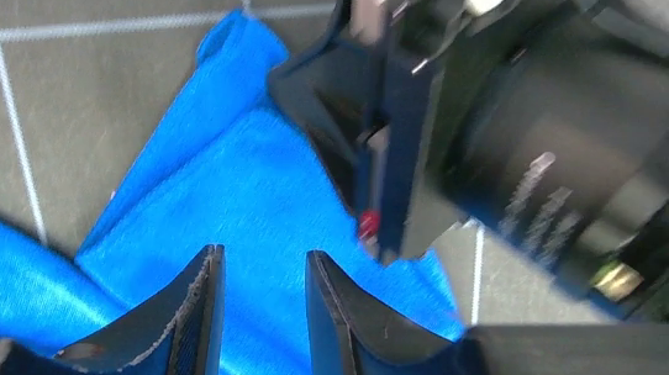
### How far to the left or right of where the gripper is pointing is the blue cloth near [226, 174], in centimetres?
1.8 centimetres to the left

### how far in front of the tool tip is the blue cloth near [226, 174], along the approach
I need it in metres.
0.066 metres

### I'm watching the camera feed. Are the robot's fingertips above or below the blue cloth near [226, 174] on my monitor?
below

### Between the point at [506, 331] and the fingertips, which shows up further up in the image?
the fingertips

